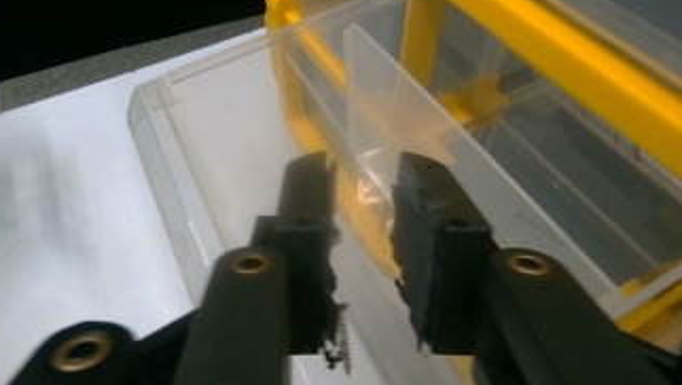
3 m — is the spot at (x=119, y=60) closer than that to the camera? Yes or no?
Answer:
yes
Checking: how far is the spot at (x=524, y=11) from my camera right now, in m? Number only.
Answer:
0.123
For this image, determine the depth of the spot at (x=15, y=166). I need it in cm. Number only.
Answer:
36.7
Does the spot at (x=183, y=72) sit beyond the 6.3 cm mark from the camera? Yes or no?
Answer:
yes
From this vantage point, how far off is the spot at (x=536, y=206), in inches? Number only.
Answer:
3.9
